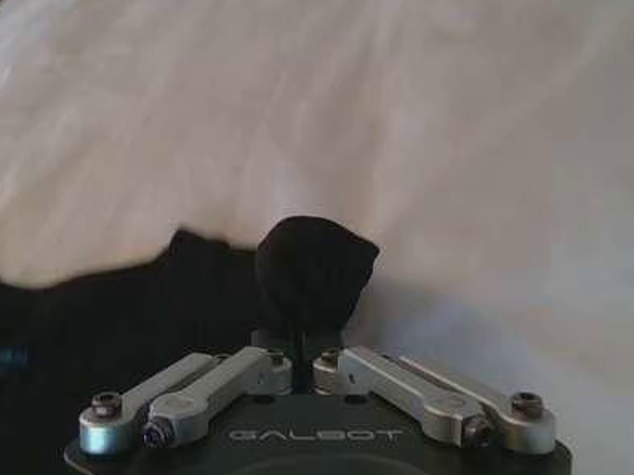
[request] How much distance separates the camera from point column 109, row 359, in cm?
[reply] ~28.0 centimeters
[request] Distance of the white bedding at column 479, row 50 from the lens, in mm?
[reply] ~352 millimeters
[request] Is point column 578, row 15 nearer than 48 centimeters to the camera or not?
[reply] yep
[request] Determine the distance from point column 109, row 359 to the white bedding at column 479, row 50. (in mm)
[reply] ~254 millimeters
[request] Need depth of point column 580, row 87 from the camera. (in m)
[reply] ~0.304 meters
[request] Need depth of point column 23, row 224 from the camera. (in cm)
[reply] ~38.8 centimeters
